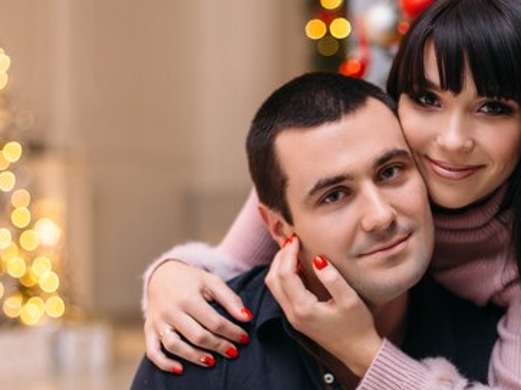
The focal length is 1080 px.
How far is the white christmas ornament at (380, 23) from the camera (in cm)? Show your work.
Opposite edges: (381, 1), (381, 45)
True size ≈ 12.0 cm
Size in pixels = 45 − 1 = 44 px
Depth = focal length × true size ÷ size in pixels = 1080 × 12.0 ÷ 44 = 294.5 cm
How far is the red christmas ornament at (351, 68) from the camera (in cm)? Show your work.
Opposite edges: (339, 67), (367, 67)
True size ≈ 7.6 cm
Size in pixels = 367 − 339 = 28 px
Depth = focal length × true size ÷ size in pixels = 1080 × 7.6 ÷ 28 = 293.1 cm
